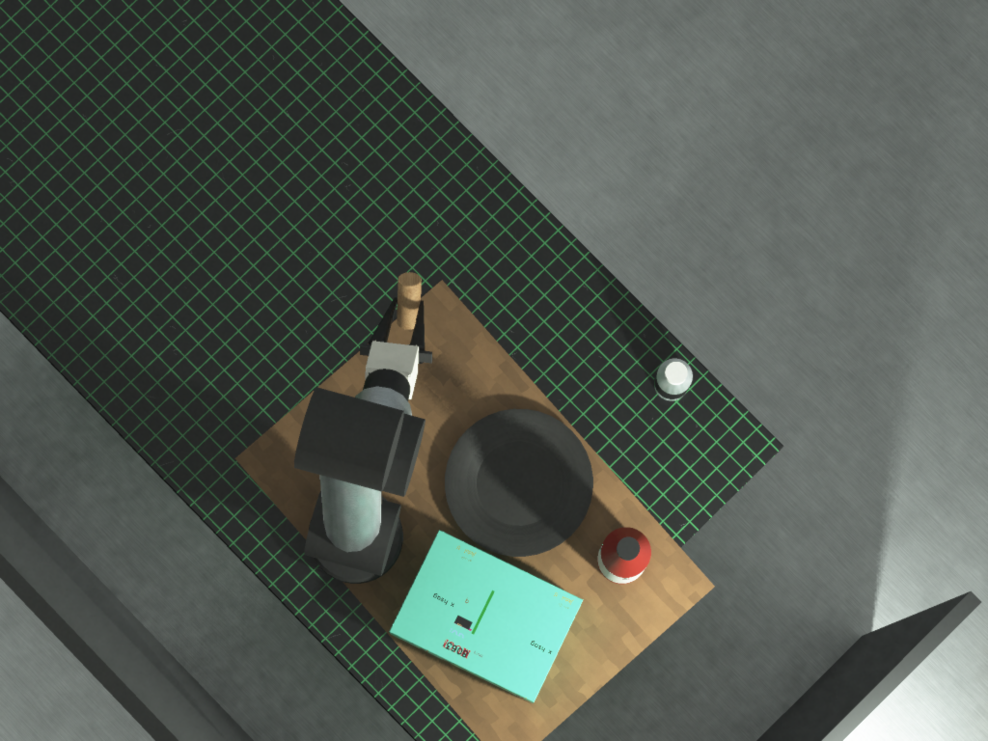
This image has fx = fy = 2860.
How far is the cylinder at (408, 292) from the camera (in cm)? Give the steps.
True size ≈ 7.8 cm
Edges: (408, 329), (409, 272)
Size in pixels = √((409 − 408)² + (329 − 272)²) = 57 px
Distance from the camera = focal length × true size / size in pixels = 2860 × 7.8 / 57 = 391.4 cm
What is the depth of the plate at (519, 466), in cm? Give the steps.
True size ≈ 20.2 cm
Edges: (519, 409), (519, 556)
Size in pixels = 556 − 409 = 147 px
Distance from the camera = focal length × true size / size in pixels = 2860 × 20.2 / 147 = 393.0 cm
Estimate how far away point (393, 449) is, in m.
3.348
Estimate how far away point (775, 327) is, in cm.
490.4
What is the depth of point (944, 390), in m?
4.890
